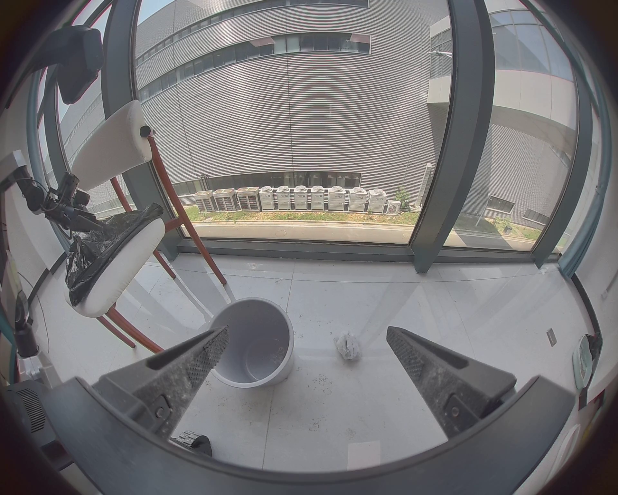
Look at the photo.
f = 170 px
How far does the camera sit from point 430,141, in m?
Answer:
The depth is 0.502 meters.
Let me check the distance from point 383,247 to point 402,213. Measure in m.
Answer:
Around 0.198 meters.
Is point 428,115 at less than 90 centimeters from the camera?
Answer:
Yes.
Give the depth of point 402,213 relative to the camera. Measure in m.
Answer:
Maybe 0.725 meters.
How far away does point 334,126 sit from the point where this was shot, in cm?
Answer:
I'd say 53.1 centimeters.
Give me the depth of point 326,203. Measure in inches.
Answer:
Close to 29.2 inches.
